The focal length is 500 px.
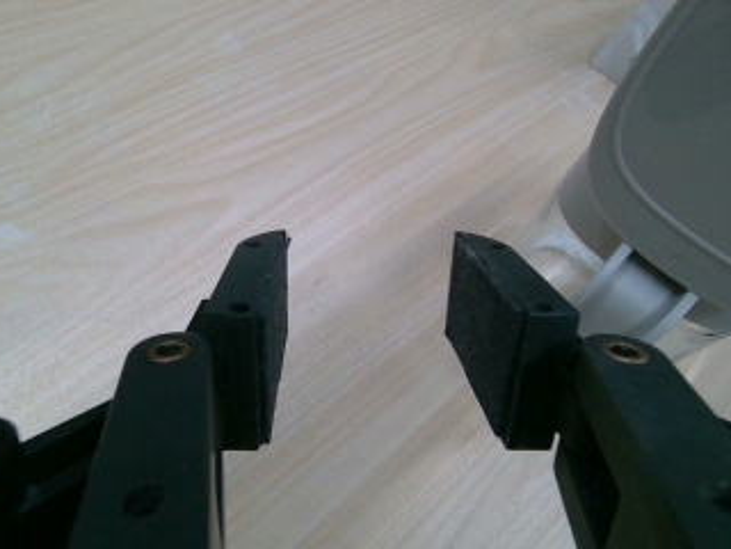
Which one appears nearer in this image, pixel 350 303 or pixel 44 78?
pixel 350 303

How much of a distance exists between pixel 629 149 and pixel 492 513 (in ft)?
0.437

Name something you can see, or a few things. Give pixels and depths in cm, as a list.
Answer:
- lid (723, 161): 10.7 cm

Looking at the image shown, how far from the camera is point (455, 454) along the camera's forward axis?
19.0 cm

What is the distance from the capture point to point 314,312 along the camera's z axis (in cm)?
20.9

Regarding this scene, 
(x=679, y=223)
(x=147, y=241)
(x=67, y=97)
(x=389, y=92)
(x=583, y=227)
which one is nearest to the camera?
(x=679, y=223)

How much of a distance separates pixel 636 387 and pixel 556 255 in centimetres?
18.9

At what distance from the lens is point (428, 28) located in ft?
1.133

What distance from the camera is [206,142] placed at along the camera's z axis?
248 mm

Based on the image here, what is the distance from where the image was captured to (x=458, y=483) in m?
0.185

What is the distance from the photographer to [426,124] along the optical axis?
0.289 m

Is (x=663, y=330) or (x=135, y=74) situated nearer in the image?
(x=663, y=330)

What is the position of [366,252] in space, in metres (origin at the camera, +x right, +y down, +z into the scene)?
(0.000, -0.010, 0.232)

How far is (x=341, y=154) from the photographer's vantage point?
0.262 meters

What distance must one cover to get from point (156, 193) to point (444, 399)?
15.7 centimetres

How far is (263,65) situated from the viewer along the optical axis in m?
0.288

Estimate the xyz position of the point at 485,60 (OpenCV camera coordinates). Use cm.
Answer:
(8.0, -14.4, 33.7)

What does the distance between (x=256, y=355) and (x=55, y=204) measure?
0.592 ft
